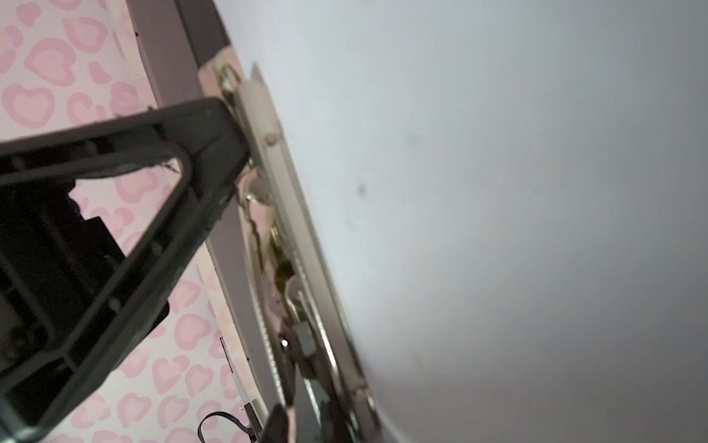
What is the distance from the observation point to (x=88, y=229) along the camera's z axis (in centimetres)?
9.7

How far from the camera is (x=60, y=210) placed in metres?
0.091

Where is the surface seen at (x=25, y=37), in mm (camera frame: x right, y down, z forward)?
(-536, -281, 516)

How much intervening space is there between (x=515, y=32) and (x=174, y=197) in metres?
0.078

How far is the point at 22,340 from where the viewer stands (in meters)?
0.076

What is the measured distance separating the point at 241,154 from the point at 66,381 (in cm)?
6.7

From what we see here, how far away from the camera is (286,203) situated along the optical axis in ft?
0.263

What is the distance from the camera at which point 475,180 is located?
3.7 cm

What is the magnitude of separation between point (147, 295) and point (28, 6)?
28.77 inches

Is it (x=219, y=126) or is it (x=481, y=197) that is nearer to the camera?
(x=481, y=197)

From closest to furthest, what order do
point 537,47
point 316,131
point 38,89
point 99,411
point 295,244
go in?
point 537,47
point 316,131
point 295,244
point 38,89
point 99,411

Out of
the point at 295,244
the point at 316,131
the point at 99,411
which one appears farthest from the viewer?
the point at 99,411

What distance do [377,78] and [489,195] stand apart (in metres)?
0.017

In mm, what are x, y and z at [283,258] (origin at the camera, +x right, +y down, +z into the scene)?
(-19, 9, 92)

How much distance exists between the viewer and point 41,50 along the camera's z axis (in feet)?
1.732

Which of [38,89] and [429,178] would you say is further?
[38,89]

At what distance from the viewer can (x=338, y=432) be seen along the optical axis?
3.15 inches

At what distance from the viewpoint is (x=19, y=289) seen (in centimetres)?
7.6

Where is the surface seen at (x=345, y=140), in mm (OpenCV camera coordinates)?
(-1, -10, 48)

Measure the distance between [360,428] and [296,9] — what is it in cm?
8.2

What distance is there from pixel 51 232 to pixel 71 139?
26 mm

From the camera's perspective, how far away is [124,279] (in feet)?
0.263
